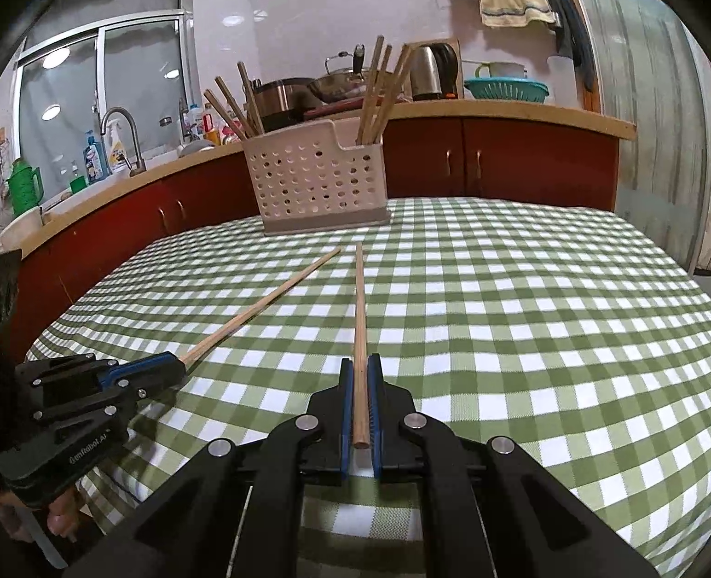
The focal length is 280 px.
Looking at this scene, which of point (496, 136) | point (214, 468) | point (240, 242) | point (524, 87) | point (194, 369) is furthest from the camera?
point (524, 87)

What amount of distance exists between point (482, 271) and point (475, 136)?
1.539 feet

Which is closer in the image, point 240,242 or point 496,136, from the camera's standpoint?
point 240,242

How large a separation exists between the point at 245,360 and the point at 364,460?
0.344 ft

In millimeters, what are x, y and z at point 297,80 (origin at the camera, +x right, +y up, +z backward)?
(-235, 840, -894)

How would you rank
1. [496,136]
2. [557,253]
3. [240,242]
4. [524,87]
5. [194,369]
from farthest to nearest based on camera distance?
[524,87] > [496,136] > [240,242] > [557,253] > [194,369]

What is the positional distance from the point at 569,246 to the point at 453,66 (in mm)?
675

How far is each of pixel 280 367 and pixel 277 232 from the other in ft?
0.88

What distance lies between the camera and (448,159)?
1.934ft

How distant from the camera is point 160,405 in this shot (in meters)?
0.14

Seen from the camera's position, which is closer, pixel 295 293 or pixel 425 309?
pixel 425 309

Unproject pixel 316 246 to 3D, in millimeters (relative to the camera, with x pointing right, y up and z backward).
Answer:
(-46, 50, -327)

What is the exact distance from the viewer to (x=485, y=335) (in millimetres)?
162

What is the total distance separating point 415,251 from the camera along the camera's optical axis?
0.28 m

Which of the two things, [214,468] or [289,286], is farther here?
[289,286]

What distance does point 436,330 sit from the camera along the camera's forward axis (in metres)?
0.17

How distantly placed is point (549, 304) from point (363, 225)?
248mm

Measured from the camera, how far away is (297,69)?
120.5 cm

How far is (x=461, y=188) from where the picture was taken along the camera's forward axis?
2.014 feet

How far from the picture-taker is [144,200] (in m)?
0.61

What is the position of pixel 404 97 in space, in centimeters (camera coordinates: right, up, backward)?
(20.4, 81.1, -98.1)

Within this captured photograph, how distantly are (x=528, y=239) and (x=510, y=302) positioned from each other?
13.7 cm

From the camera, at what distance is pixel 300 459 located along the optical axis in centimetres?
6.2
